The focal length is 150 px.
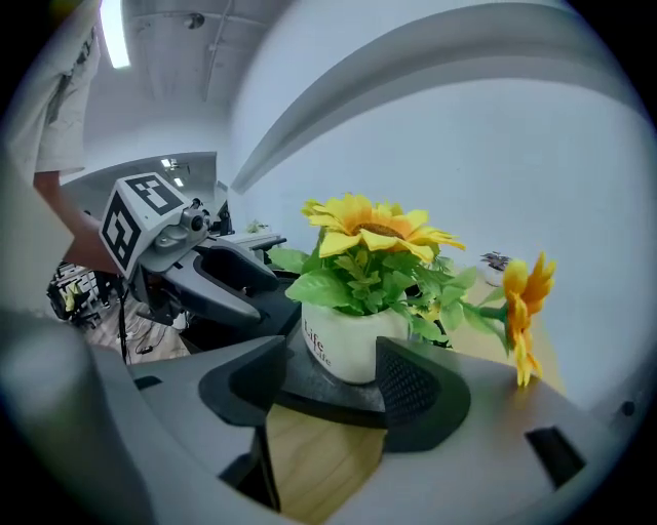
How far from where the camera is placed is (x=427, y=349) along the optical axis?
6.7 cm

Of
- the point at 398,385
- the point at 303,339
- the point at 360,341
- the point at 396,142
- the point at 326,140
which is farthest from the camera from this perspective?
the point at 326,140

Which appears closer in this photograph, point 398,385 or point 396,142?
point 398,385

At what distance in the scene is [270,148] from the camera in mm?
1061

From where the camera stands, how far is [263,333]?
18.3cm

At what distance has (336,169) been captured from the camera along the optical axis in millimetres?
688

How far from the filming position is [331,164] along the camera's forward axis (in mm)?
702

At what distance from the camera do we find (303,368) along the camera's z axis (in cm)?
14.8

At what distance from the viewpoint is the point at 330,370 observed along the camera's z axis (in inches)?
5.14

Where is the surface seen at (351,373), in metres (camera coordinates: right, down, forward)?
(0.022, 0.100, 0.119)

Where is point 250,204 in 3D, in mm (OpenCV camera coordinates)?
(-1013, -757, 1891)

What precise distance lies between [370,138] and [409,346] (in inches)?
27.63

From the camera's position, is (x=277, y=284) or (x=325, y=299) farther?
(x=277, y=284)

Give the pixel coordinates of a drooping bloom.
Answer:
(529, 297)

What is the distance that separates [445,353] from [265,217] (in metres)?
1.735

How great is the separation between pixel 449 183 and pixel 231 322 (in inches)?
23.26

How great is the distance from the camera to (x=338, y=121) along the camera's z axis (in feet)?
1.933

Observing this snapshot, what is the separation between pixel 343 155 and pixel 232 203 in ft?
7.940
